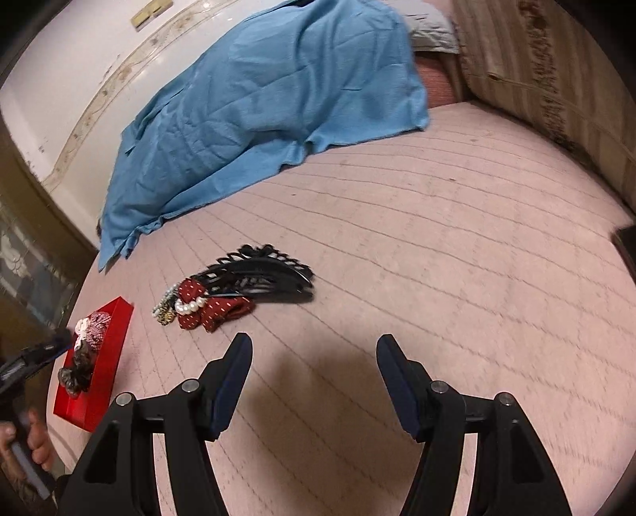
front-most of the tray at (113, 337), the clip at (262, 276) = clip
